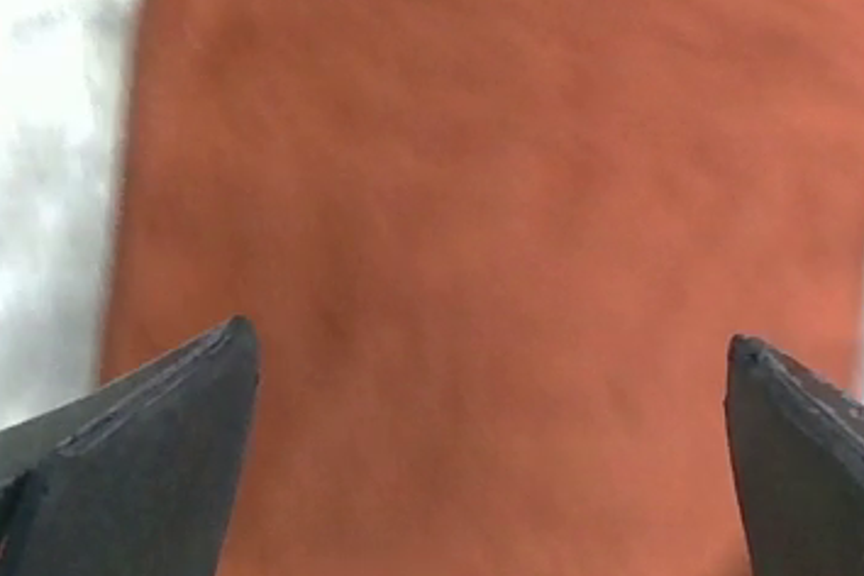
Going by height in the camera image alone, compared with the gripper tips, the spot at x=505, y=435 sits lower.
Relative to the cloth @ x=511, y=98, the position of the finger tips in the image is lower.
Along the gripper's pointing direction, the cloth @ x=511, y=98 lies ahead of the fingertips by 5.9 inches.
